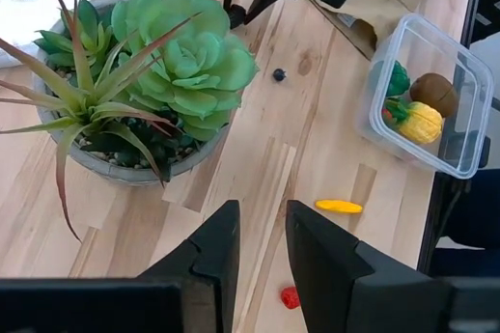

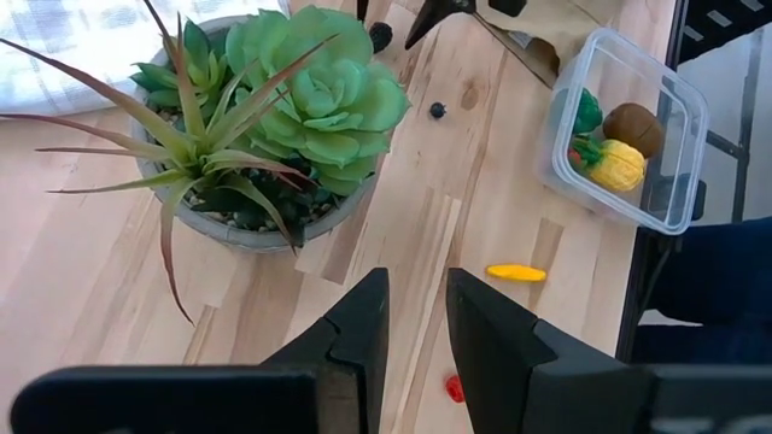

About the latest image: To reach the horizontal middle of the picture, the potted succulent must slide right.
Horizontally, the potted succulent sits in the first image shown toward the left.
